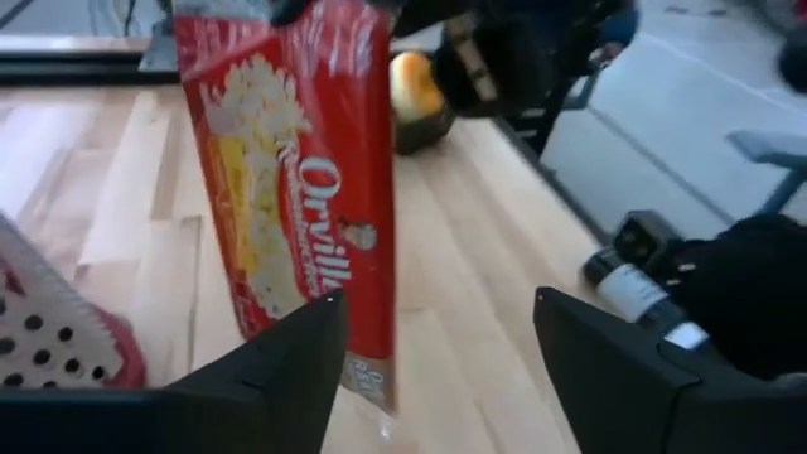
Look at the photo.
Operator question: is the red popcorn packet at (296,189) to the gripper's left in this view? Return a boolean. true
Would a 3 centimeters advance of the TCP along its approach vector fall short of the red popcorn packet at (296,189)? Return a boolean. true
